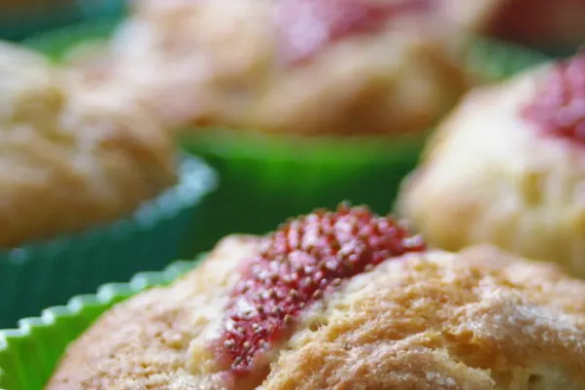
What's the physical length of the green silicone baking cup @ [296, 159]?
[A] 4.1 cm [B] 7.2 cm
[B]

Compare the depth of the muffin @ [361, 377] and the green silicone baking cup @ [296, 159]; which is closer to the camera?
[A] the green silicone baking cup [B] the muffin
[B]

